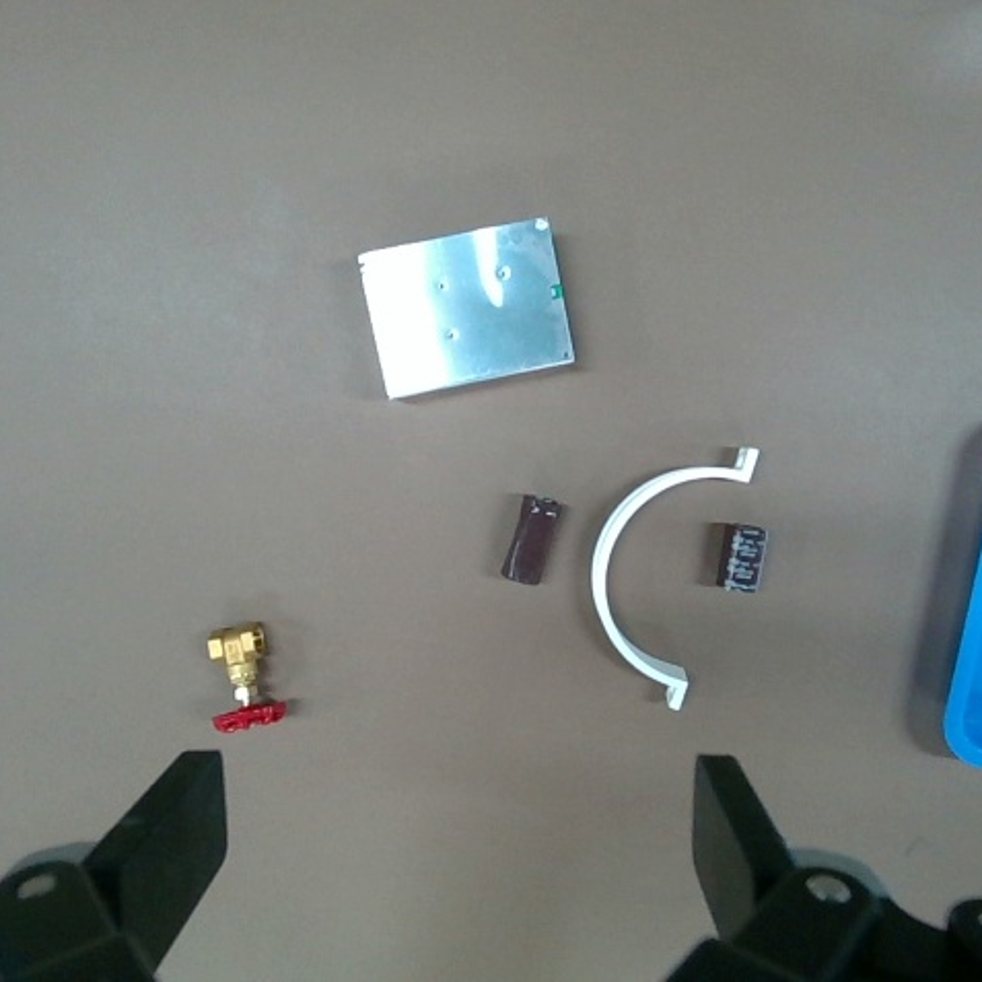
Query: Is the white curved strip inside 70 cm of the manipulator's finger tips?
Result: Yep.
